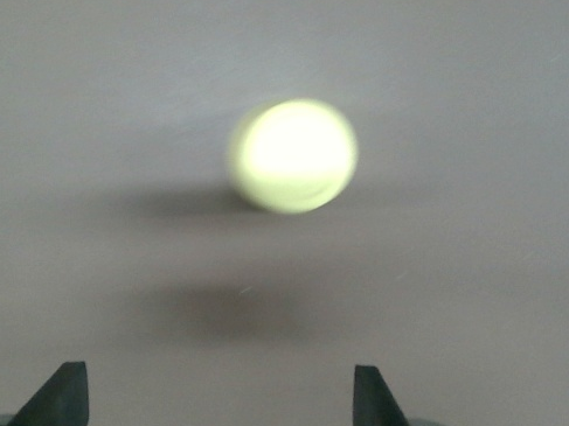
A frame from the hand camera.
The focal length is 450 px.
Prompt: Which is the far one, the point seen at 293,156 or the spot at 23,375?
Response: The spot at 23,375.

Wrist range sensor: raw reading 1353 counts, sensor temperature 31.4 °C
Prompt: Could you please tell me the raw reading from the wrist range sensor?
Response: 1353 counts

Prompt: What is the distance between the spot at 370,49 and the point seen at 293,156, measured point to point?
Response: ~12.6 cm.

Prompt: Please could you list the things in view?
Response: Pale yellow-green round object, grey surface, two dark gripper fingertips

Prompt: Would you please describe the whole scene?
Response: A bright, pale yellow-green round object is seen against a plain grey surface with some soft dark shadows. The dark tips of a gripper's two fingers show at the bottom edge. The view is blurry, so it isn't clear exactly what the round object is.

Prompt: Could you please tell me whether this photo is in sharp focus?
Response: No, the photo is quite blurry.

